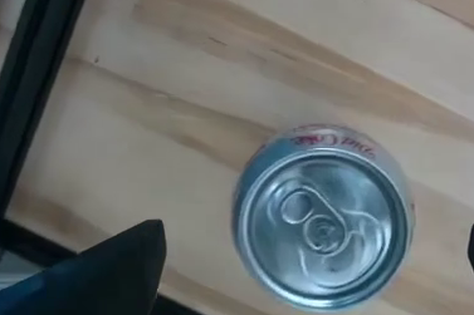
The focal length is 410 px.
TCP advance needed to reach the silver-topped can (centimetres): 1.9
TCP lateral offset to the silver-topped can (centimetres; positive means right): 0.3
